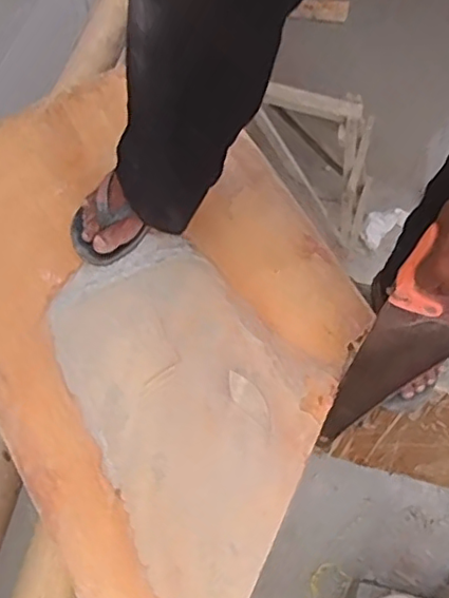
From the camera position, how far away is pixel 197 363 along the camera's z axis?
0.807 meters

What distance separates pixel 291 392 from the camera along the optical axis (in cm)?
79.1

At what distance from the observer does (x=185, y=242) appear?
893 millimetres

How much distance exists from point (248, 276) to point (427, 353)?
0.290 m

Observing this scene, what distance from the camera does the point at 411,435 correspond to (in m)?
1.036

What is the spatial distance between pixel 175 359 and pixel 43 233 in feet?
0.933

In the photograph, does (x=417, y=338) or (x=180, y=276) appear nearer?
(x=417, y=338)

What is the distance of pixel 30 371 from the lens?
81.0cm

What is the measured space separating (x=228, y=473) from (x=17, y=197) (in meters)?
0.517

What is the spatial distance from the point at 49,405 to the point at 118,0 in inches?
29.02

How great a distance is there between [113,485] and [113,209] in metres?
0.369

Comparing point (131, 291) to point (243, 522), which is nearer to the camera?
point (243, 522)

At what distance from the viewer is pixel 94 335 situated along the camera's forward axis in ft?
2.705

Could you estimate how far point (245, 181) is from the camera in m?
0.929

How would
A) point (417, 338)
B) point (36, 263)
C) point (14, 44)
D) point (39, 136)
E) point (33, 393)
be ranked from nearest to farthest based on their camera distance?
point (417, 338), point (33, 393), point (36, 263), point (39, 136), point (14, 44)

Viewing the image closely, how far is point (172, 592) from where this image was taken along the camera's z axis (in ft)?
2.219

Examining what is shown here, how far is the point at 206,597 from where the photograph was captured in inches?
26.42

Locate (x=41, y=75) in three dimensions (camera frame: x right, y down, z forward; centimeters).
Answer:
(-40.2, -48.2, 145.6)

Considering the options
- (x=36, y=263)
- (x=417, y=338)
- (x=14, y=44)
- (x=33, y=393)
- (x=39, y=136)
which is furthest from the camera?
(x=14, y=44)

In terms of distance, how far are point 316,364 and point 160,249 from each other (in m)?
0.274

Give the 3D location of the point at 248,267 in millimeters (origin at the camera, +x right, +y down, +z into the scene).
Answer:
(34, -41, 881)

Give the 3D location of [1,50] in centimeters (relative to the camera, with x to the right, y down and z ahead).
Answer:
(-43.5, -47.6, 130.0)

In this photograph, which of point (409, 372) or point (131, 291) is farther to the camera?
point (131, 291)
